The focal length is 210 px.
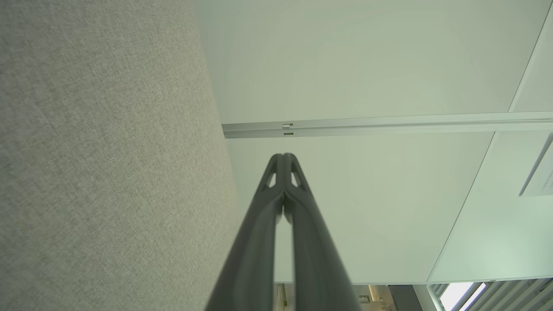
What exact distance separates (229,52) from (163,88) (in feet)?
1.504

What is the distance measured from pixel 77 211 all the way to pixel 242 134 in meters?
0.638

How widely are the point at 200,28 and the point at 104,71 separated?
0.535 metres

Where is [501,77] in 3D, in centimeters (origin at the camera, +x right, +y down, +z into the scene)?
(69.3, -21.6, 61.3)

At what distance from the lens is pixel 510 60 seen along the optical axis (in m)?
0.586

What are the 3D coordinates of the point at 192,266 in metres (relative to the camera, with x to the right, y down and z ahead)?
(-0.112, 0.157, 0.272)

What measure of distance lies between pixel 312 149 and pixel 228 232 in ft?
1.531

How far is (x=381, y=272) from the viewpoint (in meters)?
1.127

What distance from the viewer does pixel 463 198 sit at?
856 millimetres

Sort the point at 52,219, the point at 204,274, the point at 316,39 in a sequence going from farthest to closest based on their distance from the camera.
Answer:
1. the point at 316,39
2. the point at 204,274
3. the point at 52,219

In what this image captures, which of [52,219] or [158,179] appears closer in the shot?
[52,219]

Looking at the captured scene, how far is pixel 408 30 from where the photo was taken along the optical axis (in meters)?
0.571

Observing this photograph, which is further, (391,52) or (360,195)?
(360,195)

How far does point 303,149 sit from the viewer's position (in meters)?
0.789

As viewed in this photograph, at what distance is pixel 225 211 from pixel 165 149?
21.6cm

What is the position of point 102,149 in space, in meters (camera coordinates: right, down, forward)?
(-0.132, 0.001, 0.154)

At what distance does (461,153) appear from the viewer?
0.756m

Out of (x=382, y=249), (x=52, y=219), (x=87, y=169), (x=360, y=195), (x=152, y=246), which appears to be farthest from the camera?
(x=382, y=249)

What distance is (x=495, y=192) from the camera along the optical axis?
2.874 ft

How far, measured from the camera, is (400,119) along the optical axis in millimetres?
701

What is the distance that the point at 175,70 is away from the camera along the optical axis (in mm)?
254

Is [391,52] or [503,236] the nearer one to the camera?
[391,52]

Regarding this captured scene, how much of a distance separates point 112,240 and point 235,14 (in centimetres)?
61.3
